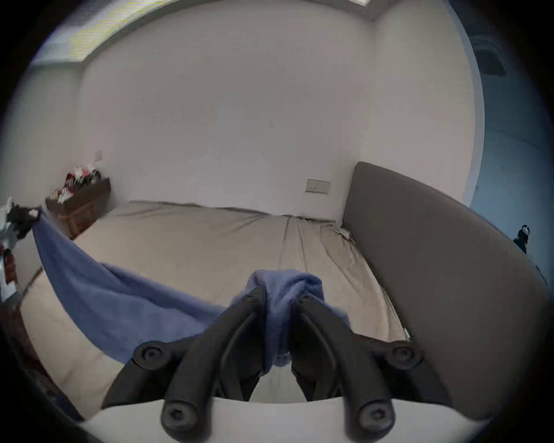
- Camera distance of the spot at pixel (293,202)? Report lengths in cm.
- It's 124.6 centimeters away.
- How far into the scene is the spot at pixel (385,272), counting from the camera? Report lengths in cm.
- About 65.8 centimeters from the camera.
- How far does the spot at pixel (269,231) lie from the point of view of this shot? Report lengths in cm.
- Approximately 102.9 centimeters.
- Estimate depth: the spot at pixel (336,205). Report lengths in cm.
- Somewhere near 126.0 centimeters.
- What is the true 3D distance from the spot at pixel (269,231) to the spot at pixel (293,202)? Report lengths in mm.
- roughly 352 millimeters
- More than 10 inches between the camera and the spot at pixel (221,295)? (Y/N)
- Y
